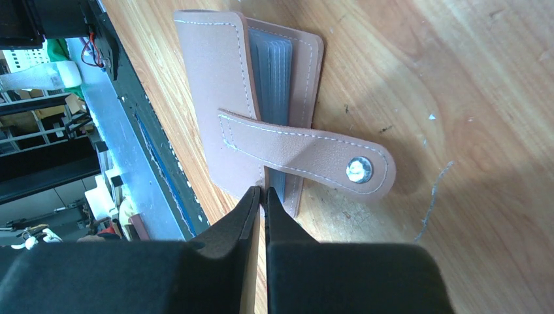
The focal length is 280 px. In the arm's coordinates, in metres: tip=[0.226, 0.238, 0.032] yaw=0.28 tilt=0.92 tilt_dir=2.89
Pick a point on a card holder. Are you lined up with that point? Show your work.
Card holder: pixel (251, 145)
Going straight down, the gripper lands at: (290, 179)
Gap right in the image ≈ 0.003 m
Gap up in the image ≈ 0.030 m
Image right, in the arm's axes = (cos(yaw), sin(yaw)) = (cos(0.28), sin(0.28)) = (0.961, 0.276)
Image up, in the arm's axes = (-sin(yaw), cos(yaw)) = (-0.276, 0.961)
Move = gap right * image right + gap up * image up = 0.003 * (0.961, 0.276) + 0.030 * (-0.276, 0.961) = (-0.005, 0.030) m
Target = tip + move = (0.226, 0.238) + (-0.005, 0.030) = (0.221, 0.268) m
Distance to move = sqrt((-0.005)^2 + 0.030^2) = 0.030 m
Lined up (within 0.02 m)? 0.030 >= 0.02, so no
